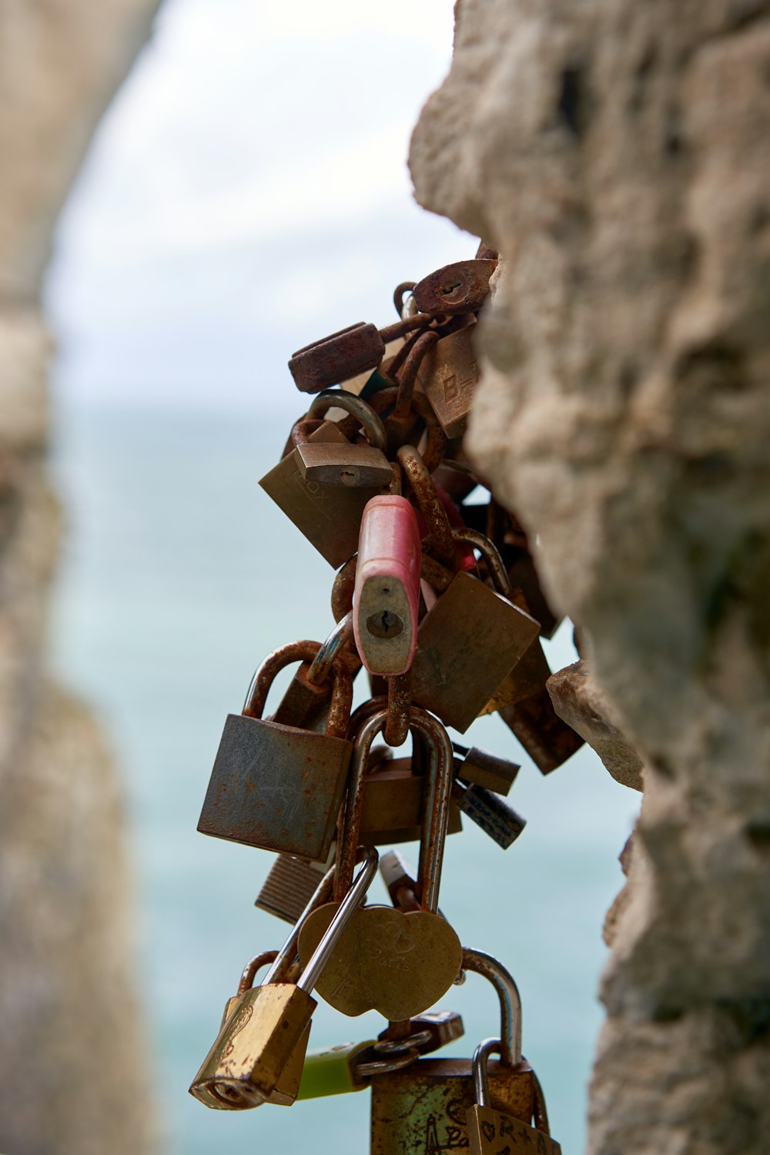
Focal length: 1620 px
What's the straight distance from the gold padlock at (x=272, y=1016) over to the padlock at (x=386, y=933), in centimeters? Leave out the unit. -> 4.8
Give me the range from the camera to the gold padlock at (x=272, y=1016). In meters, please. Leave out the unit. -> 0.468
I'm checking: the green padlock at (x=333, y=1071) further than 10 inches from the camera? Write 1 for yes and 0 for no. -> 1
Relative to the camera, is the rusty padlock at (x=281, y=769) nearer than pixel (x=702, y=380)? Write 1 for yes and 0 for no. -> 0
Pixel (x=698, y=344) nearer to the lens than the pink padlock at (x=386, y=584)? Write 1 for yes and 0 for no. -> 1
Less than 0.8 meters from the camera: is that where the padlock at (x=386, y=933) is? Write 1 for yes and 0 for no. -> 1
